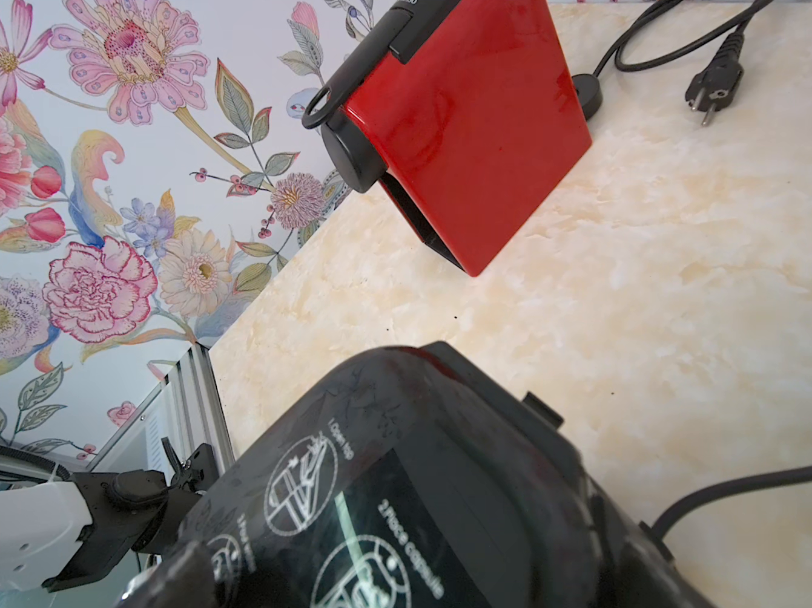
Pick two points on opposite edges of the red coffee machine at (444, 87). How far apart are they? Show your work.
Actual size ≈ 21.5 cm
Edges: (374, 27), (557, 184)
Apparent size = √((557 - 374)² + (184 - 27)²) = 241 px
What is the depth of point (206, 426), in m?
0.569
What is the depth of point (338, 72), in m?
0.322
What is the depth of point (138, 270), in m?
0.608
